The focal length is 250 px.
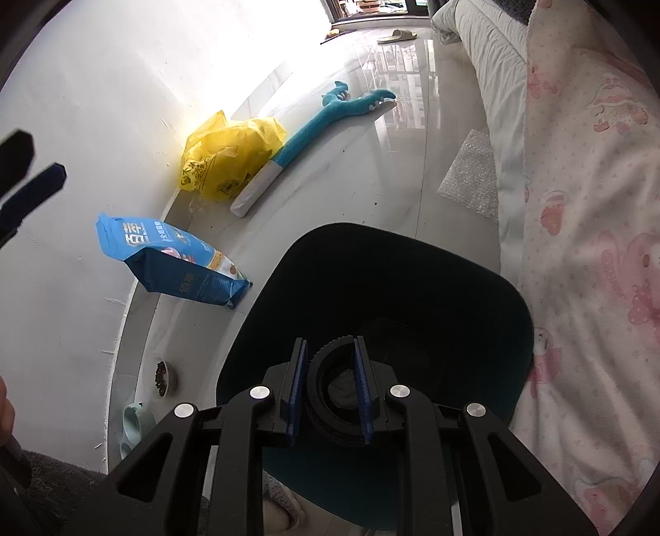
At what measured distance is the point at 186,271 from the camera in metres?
0.418

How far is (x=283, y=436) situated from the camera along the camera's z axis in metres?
0.064

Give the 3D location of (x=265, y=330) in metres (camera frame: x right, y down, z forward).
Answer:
(-0.058, 0.047, 0.221)

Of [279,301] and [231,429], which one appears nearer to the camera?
[231,429]

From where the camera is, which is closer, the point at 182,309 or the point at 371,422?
the point at 371,422

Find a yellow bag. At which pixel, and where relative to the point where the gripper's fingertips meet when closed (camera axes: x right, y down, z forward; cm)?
(231, 160), offset (-26.3, -35.2, 46.3)

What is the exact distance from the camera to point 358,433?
3.37 inches

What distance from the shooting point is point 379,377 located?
9.0cm

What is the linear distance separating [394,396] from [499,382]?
0.143 meters

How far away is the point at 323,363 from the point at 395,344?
0.321 metres

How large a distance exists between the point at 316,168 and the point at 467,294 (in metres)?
0.577

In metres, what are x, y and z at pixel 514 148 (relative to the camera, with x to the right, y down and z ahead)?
(0.197, -0.138, 0.190)

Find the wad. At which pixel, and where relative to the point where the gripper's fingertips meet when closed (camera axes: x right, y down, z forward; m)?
(342, 388), offset (0.021, 0.141, 0.253)

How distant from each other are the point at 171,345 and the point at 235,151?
0.560 meters

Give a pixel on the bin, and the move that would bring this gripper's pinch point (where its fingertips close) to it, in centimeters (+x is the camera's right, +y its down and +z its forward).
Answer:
(288, 268), offset (-3.6, -4.5, 9.1)

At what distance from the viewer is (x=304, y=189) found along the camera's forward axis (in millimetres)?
626

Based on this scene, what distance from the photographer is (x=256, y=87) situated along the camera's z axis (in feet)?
2.728

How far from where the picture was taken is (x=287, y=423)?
2.68 inches

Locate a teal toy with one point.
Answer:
[330,111]

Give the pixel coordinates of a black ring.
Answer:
[331, 350]

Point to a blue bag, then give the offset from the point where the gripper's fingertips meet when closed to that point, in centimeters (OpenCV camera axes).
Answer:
[172, 263], offset (-27.5, -6.2, 25.3)

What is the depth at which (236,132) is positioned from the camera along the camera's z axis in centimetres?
58.7

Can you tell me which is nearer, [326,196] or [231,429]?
[231,429]
